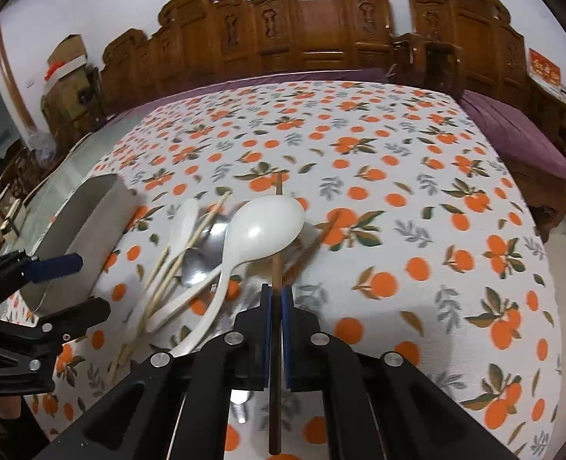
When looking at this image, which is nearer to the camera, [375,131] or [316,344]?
[316,344]

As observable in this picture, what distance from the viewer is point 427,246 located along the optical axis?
175 millimetres

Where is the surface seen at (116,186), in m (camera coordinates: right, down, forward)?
(-0.201, -0.054, 0.232)

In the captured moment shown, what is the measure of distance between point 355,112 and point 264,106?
17.7cm

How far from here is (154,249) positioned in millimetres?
223

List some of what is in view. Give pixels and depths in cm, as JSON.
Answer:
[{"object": "orange-print cloth", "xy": [412, 175], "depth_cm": 23.2}, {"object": "dark brown chopstick", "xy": [276, 267], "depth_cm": 14.0}, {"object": "big white spoon", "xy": [266, 229], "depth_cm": 14.9}]

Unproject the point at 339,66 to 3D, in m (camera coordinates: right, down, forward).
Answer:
(0.274, -0.774, 0.902)

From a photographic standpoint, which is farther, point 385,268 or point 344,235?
point 344,235

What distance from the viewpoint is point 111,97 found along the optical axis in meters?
1.32

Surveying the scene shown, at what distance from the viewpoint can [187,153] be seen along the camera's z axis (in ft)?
1.13

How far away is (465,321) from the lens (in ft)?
0.42

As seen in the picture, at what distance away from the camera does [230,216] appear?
23.3cm

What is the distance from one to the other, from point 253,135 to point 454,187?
28.5 centimetres

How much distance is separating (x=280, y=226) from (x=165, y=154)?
0.32 meters

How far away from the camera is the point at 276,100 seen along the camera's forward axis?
0.43 metres

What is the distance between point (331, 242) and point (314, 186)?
0.07 metres

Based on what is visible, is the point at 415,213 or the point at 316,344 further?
the point at 415,213

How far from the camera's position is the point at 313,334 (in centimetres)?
8.2
